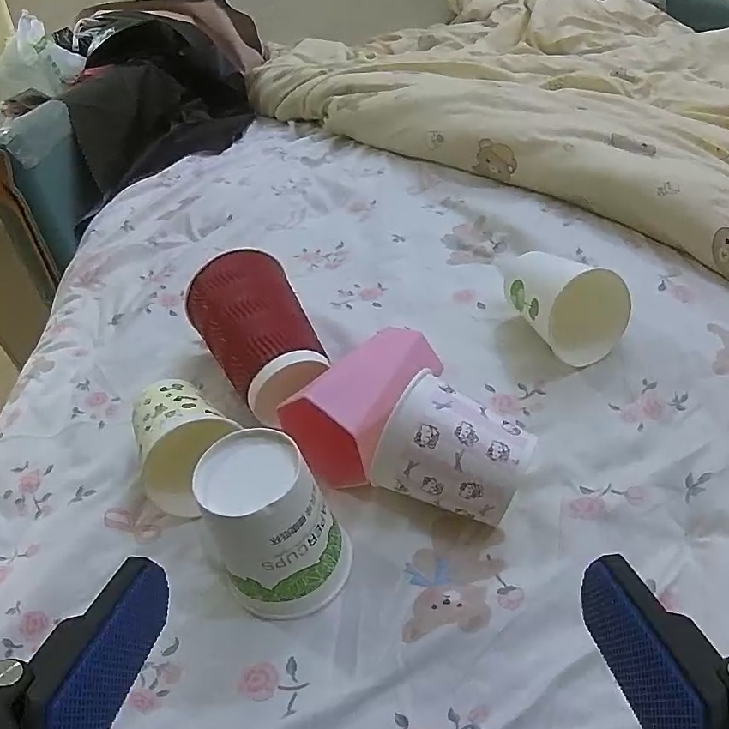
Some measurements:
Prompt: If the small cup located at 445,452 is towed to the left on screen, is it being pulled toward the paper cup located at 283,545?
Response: Yes

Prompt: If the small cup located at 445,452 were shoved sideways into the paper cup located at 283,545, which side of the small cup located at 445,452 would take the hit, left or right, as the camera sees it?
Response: Left

